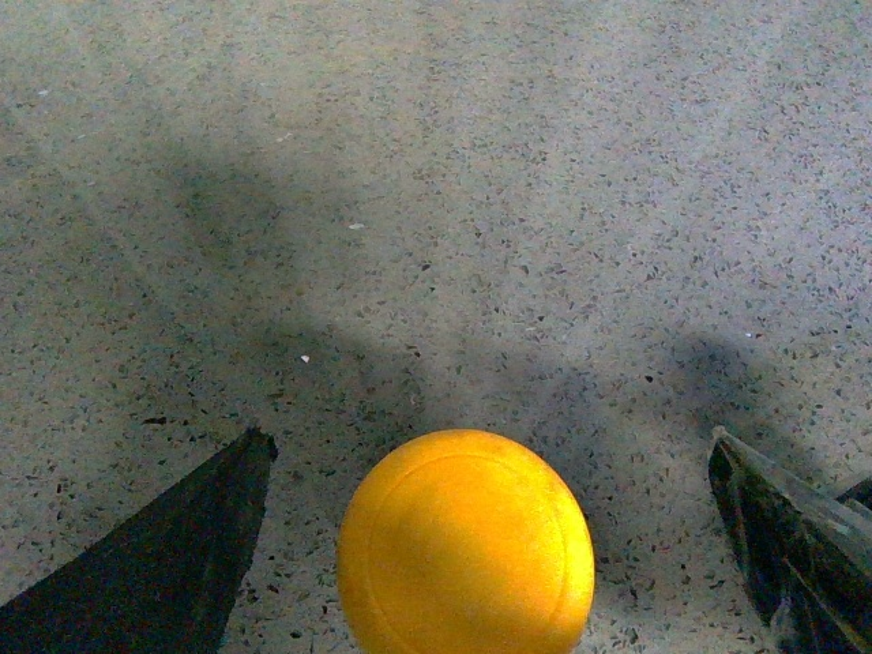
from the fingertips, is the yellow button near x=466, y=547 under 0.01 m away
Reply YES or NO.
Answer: NO
